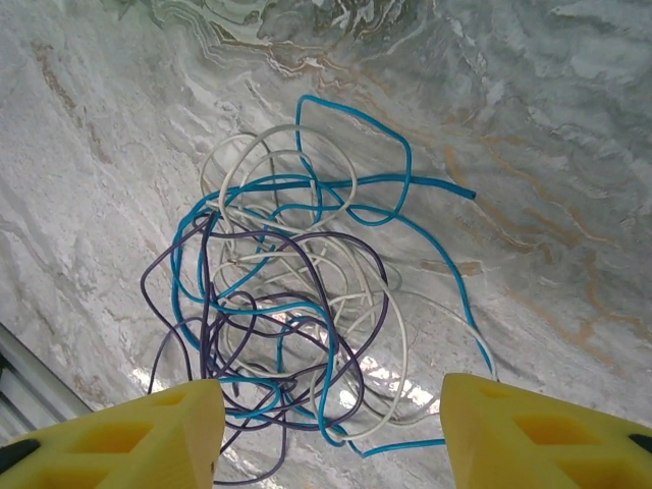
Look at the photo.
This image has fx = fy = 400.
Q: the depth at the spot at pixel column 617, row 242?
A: 13.9 centimetres
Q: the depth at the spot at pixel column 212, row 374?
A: 21.9 centimetres
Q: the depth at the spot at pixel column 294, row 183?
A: 19.3 centimetres
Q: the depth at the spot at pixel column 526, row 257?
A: 15.2 centimetres
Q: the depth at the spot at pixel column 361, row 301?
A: 18.2 centimetres
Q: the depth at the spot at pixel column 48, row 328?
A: 29.3 centimetres
